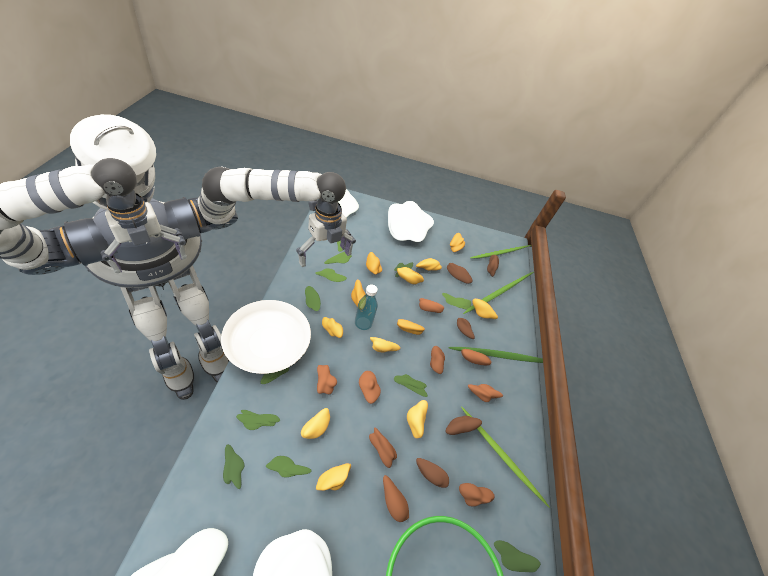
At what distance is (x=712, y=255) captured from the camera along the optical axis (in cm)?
247.9

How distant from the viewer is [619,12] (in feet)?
7.907

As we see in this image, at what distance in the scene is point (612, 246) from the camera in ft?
10.351

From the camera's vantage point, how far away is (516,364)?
1.305m

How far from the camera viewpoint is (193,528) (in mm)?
859

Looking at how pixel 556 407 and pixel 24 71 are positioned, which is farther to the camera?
pixel 24 71

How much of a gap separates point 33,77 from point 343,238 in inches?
107.49

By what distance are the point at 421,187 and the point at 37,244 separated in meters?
2.688

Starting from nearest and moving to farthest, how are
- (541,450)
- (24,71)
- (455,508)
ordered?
1. (455,508)
2. (541,450)
3. (24,71)

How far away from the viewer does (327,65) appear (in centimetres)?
298.6

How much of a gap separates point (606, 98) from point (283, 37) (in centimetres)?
248.4

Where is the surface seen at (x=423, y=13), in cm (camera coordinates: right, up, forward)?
(27.5, 191.1, 261.3)

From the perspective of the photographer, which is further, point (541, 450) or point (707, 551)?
point (707, 551)

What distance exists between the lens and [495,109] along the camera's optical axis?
298.8 centimetres

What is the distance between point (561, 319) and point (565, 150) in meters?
1.514

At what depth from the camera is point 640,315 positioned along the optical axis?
2687 millimetres

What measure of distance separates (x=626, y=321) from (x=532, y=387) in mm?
1818

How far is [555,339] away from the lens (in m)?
1.303

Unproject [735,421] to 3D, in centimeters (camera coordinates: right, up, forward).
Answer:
(191.9, -72.9, 205.0)

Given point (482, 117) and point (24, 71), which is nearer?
point (24, 71)

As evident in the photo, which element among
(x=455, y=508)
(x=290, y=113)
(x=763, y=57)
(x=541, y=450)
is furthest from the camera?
(x=290, y=113)

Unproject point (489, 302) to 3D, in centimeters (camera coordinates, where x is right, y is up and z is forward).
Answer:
(41.2, -5.7, 146.5)

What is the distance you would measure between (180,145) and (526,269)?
2791 mm
